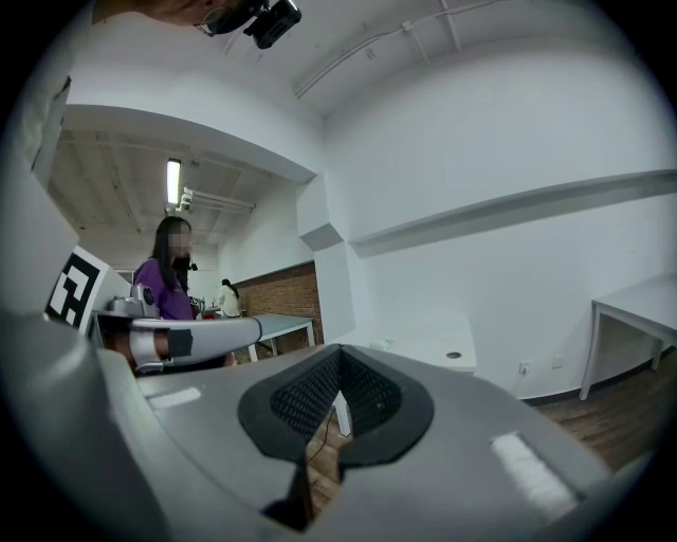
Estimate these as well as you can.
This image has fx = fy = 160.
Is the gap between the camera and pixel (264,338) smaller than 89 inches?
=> Yes
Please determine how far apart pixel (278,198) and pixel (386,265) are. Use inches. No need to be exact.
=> 74 inches
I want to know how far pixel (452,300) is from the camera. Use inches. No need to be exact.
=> 37 inches
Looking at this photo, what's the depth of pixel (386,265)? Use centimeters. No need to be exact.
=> 126 centimeters
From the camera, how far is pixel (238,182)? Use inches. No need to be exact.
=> 97 inches
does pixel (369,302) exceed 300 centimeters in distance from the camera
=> No
